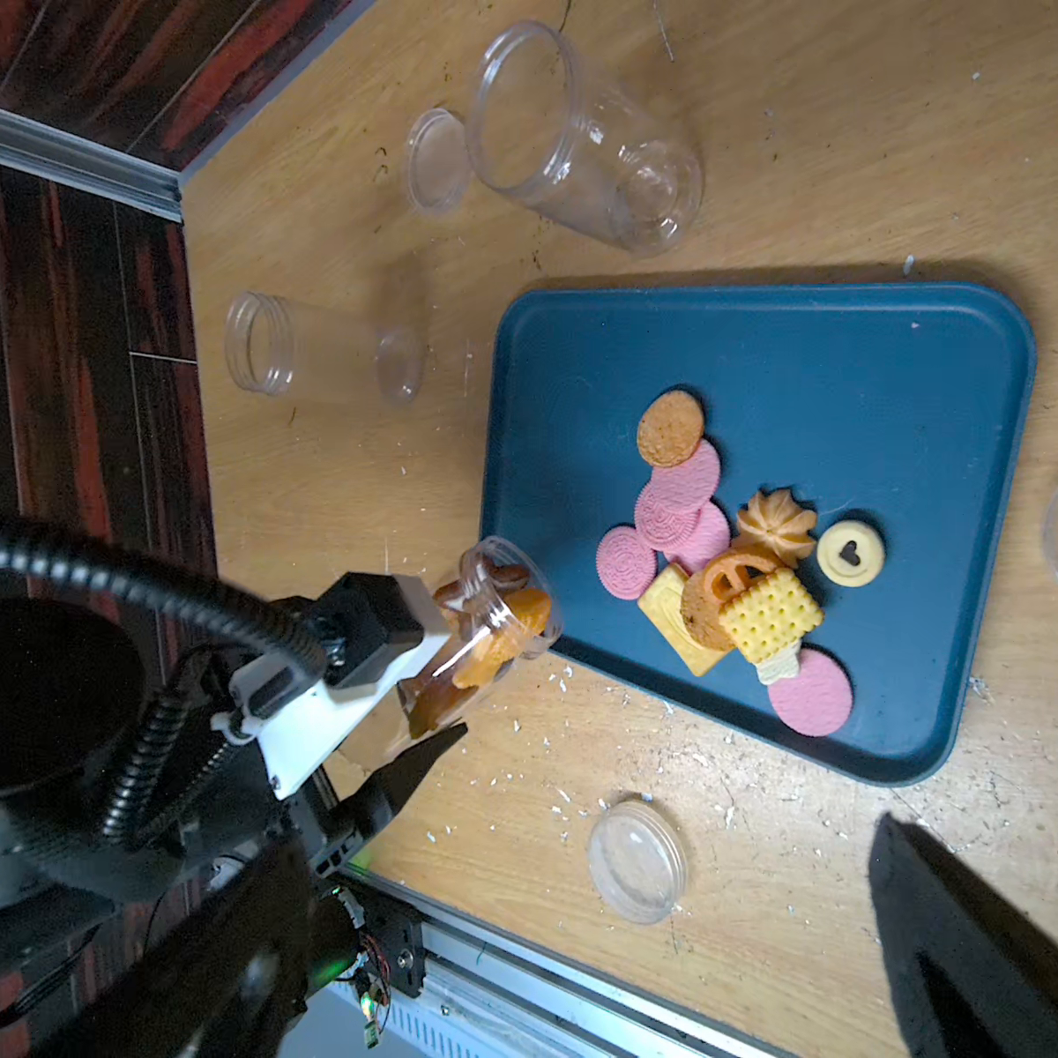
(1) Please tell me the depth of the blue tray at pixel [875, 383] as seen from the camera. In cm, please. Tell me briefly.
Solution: The blue tray at pixel [875, 383] has a depth from the camera of 28.3 centimetres.
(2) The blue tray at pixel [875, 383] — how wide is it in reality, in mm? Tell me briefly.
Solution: Edge to edge, the blue tray at pixel [875, 383] spans 307 millimetres.
